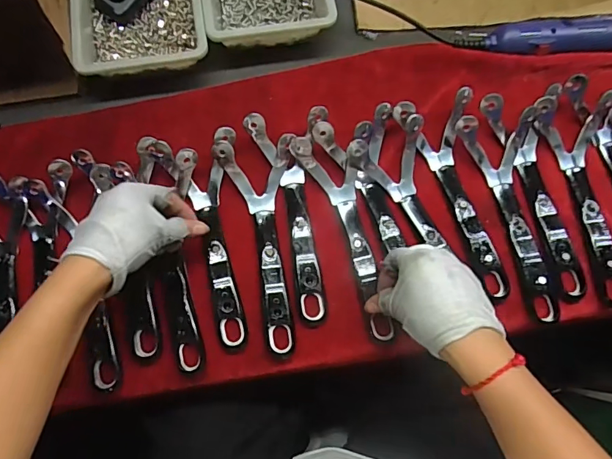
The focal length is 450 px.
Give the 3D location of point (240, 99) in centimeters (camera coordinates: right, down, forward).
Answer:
(-7.6, -15.0, 51.5)

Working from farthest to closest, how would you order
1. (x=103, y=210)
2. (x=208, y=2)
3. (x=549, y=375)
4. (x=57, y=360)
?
(x=549, y=375), (x=208, y=2), (x=103, y=210), (x=57, y=360)

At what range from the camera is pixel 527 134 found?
20.69 inches

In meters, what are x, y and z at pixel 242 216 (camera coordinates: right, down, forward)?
(-0.069, -0.014, 0.479)

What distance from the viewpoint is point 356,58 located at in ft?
1.760

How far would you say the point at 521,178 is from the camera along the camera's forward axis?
514mm

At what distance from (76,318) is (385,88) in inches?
15.78

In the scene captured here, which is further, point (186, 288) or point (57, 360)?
point (186, 288)

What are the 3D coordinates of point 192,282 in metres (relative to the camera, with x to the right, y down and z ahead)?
(-0.116, 0.054, 0.451)

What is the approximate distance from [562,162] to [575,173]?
1.8cm

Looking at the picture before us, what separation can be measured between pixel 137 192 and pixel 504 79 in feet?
1.379

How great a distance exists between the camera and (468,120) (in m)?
0.498

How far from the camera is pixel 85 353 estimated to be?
0.427 meters

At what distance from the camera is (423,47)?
1.745 feet

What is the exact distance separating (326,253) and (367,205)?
0.072 metres

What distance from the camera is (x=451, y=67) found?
52.1 centimetres

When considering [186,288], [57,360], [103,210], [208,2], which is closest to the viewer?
[57,360]

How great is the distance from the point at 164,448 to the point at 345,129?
1.370 ft

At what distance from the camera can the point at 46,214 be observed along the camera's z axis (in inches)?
18.09

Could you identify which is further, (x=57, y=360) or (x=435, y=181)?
(x=435, y=181)

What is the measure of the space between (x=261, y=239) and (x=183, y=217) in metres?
0.090

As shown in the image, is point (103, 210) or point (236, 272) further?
point (236, 272)

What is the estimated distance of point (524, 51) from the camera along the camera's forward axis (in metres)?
0.525
